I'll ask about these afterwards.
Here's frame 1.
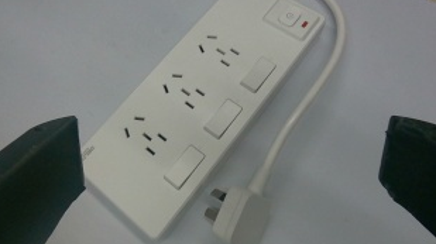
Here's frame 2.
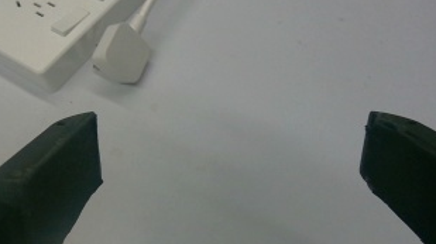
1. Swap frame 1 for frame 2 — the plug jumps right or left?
Left.
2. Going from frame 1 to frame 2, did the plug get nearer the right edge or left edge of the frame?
Left edge.
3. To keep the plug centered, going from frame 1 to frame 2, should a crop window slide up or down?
Up.
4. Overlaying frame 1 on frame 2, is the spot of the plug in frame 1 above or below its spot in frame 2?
Below.
